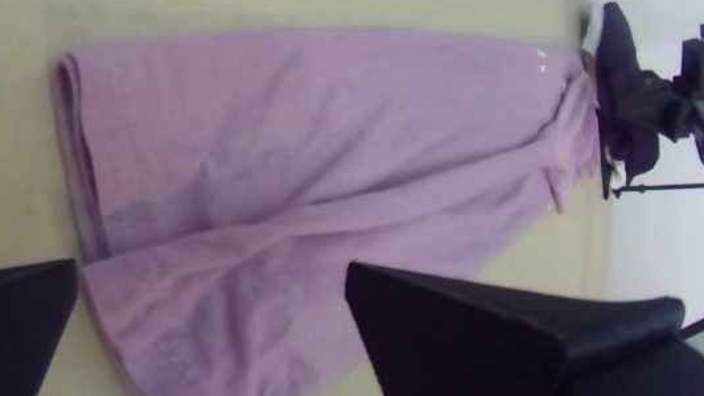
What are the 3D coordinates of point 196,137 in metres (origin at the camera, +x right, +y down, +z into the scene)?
(-0.060, -0.023, 0.168)

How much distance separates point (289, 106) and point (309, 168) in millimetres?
30

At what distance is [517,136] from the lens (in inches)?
16.01

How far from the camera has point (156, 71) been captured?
0.15 metres

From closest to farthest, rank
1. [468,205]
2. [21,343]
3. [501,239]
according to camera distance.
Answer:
[21,343], [468,205], [501,239]

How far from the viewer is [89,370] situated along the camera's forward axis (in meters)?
0.14

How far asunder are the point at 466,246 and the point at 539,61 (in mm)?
269

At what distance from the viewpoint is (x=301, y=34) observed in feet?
0.69

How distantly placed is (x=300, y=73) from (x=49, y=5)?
11.7cm

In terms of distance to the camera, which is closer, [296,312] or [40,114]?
[40,114]

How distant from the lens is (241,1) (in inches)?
7.21

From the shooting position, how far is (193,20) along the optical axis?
16.6 centimetres

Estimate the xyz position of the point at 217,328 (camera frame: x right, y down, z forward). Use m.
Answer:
(-0.053, 0.055, 0.177)

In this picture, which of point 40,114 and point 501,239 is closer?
point 40,114

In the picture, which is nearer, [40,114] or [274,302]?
[40,114]

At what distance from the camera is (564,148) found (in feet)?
1.75

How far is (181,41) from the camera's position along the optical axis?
0.16 meters

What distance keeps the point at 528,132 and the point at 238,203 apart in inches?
13.48

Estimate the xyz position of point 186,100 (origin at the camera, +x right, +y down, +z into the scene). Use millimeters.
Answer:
(-63, -38, 165)

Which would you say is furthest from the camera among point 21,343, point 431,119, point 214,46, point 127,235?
point 431,119

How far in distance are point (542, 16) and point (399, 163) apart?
0.38 metres

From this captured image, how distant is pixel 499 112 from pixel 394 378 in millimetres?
326

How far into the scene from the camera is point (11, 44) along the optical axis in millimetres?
113
